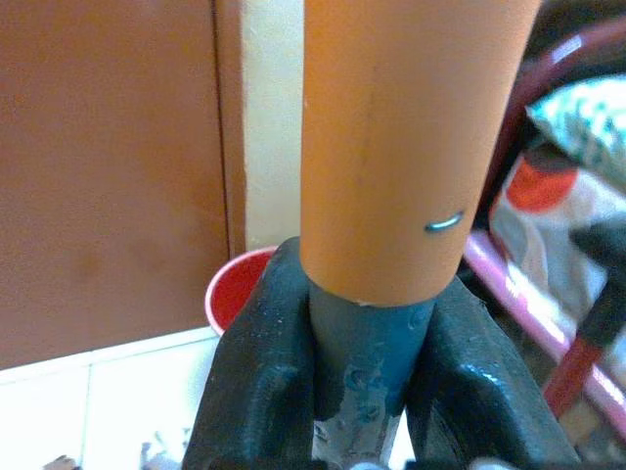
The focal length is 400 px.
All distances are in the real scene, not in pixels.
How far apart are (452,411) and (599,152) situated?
0.664 metres

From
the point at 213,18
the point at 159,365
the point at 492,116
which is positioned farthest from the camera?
the point at 159,365

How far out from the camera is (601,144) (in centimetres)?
57.1

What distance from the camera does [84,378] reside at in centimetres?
88.2

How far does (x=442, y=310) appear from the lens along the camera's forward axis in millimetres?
66

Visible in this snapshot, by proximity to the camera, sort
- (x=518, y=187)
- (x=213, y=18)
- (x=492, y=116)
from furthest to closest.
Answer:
(x=518, y=187), (x=213, y=18), (x=492, y=116)

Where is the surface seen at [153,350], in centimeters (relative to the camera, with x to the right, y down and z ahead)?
(-39.5, 27.7, 95.7)

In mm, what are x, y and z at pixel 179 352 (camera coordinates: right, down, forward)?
(-334, 286, 964)

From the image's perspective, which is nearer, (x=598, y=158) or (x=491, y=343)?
(x=491, y=343)

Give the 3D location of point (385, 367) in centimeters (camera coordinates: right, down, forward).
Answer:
(1.1, 2.1, 6.4)

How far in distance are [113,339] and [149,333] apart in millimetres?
74

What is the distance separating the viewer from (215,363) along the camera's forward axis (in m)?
0.061

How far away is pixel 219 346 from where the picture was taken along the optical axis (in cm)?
6.4

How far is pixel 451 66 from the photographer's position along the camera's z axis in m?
0.048

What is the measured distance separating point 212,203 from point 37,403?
22.37 inches

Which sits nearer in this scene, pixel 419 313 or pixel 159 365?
pixel 419 313

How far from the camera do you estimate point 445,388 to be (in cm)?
6.0

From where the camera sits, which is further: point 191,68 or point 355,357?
point 191,68

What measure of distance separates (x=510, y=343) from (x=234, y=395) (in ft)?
0.148

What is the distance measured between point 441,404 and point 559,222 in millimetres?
691

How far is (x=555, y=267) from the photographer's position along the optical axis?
26.10 inches

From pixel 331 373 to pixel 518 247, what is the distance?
74.9cm

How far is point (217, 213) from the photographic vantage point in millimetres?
790
